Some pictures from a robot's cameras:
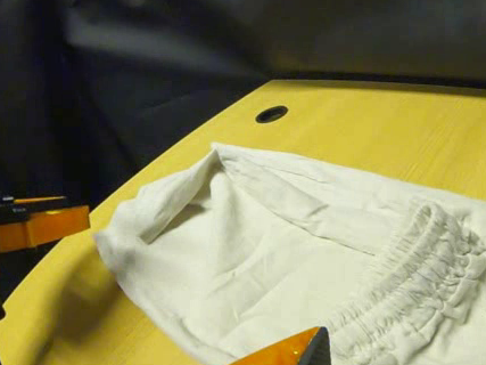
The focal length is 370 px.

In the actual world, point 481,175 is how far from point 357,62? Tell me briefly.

roughly 27.4 centimetres

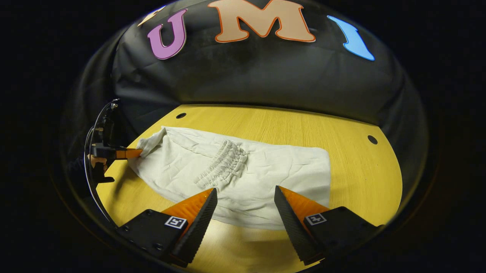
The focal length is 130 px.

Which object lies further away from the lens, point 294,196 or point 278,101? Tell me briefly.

Point 278,101 is more distant.

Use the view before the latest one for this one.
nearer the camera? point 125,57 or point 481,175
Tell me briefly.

Point 481,175, it seems.

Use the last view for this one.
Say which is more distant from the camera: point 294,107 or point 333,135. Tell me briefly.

I'd go with point 294,107.

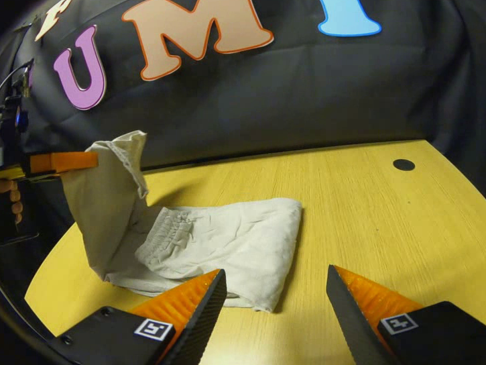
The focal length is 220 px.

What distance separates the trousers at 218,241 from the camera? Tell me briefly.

It's about 30.0 centimetres away.

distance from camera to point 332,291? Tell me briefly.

I'd say 11.7 centimetres.

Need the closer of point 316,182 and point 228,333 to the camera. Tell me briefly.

Should be point 228,333.

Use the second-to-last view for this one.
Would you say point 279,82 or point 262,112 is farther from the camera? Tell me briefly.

Point 262,112 is farther.

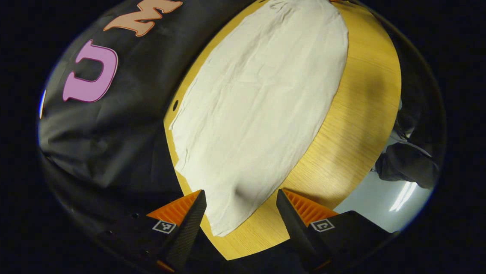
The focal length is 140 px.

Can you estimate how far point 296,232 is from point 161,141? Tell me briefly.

Roughly 76.8 centimetres.

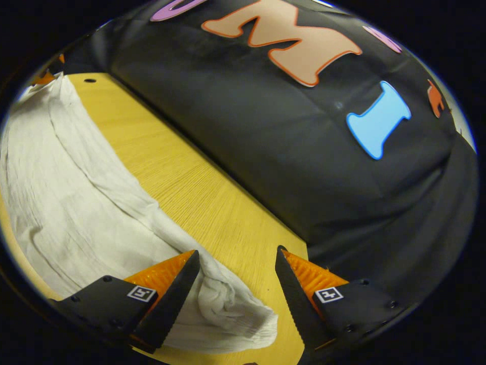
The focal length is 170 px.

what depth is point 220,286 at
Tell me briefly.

Looks like 16.9 centimetres.

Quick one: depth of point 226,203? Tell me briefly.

Approximately 36.9 centimetres.

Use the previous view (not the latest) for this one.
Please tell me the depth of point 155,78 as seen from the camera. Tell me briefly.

50.5 centimetres.

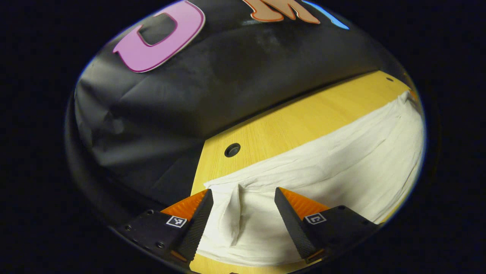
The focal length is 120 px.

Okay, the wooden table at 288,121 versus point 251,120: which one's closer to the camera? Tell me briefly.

The wooden table at 288,121, by the look of it.

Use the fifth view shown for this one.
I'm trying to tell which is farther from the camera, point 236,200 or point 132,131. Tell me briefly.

That's point 236,200.

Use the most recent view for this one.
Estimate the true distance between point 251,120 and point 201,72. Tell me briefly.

It comes to 25.0 centimetres.

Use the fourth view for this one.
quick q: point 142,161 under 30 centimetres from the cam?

no

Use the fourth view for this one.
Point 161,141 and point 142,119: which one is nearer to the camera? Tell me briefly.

Should be point 142,119.

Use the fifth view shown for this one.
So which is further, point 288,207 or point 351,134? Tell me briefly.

Point 288,207.

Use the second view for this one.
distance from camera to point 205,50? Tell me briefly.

Close to 30.3 centimetres.

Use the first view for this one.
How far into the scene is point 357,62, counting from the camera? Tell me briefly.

Approximately 46.3 centimetres.

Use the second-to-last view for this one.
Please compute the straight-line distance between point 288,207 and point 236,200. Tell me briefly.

It comes to 16.7 centimetres.

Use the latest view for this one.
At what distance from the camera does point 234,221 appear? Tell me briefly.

The camera is 16.3 centimetres from point 234,221.

